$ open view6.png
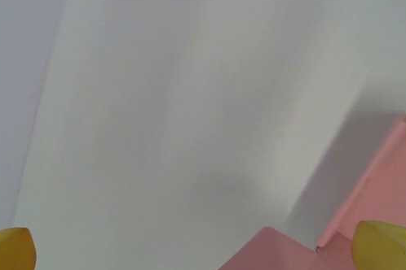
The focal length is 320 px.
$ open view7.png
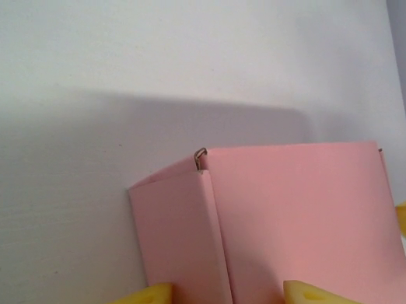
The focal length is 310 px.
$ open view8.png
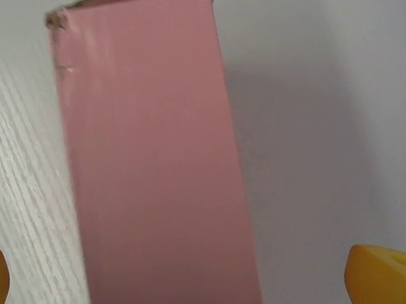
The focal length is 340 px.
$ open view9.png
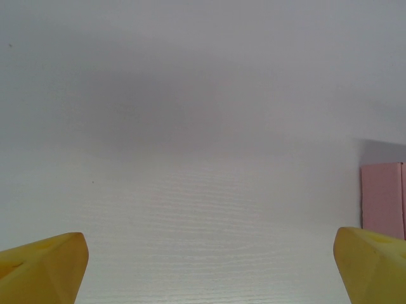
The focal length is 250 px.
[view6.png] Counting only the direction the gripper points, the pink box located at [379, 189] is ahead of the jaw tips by five inches.
